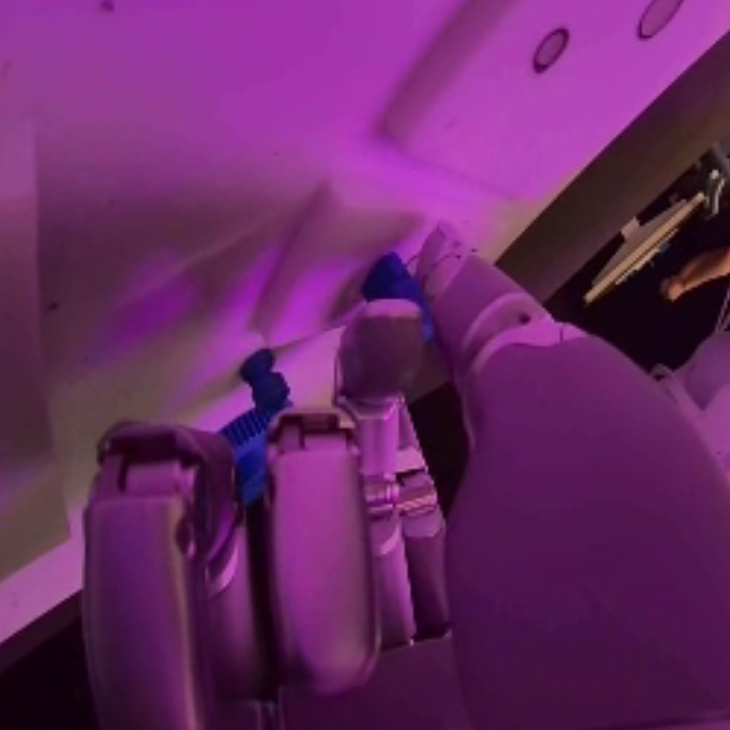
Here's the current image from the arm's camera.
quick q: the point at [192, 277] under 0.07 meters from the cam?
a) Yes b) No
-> b)
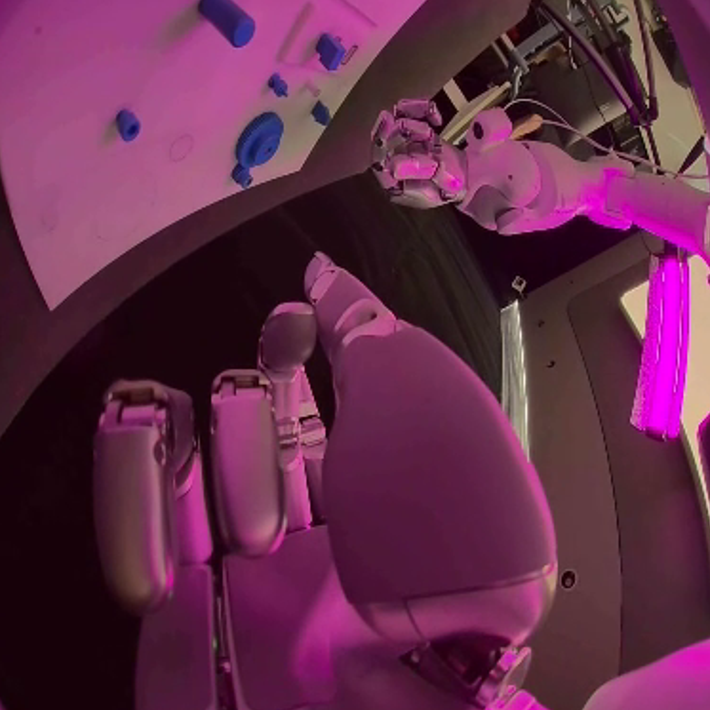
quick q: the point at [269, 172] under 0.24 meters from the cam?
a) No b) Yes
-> a)
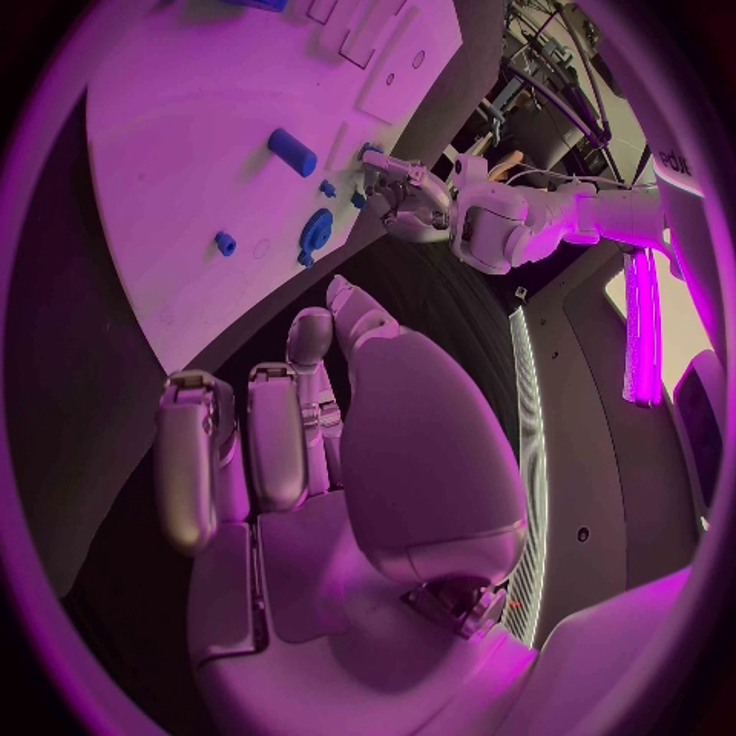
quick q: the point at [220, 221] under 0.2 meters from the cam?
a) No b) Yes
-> b)
